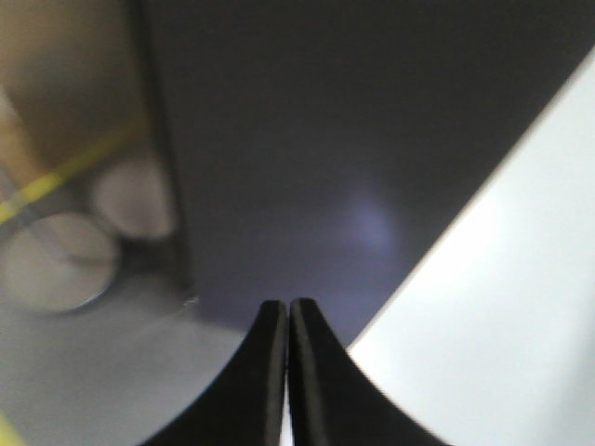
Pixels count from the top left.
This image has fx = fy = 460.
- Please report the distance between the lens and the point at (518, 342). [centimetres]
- 128.4 cm or so.
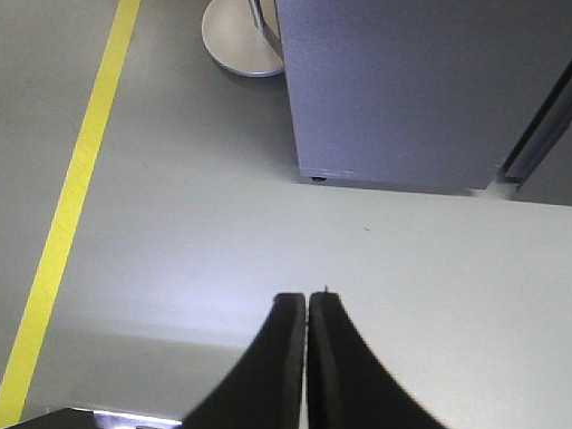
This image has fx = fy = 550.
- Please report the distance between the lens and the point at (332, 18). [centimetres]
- 70.6 cm or so.
